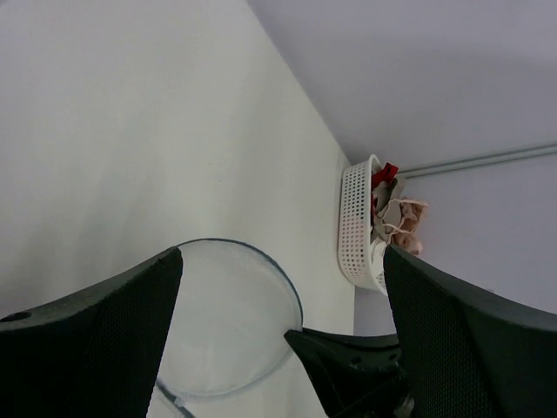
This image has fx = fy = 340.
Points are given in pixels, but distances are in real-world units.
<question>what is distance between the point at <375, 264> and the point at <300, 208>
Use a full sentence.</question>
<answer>A straight line from the point at <375, 264> to the point at <300, 208> would be 11.5 in long.</answer>
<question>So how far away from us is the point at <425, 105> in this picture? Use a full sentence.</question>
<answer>The depth of the point at <425, 105> is 31.2 in.</answer>
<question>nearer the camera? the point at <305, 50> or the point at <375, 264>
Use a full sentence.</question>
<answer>Weighing the point at <305, 50> against the point at <375, 264> for camera distance, the nearer is the point at <305, 50>.</answer>
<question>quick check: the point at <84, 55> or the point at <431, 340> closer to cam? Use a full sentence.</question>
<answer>Comparing how far the point at <84, 55> and the point at <431, 340> are from the camera, the nearer is the point at <431, 340>.</answer>
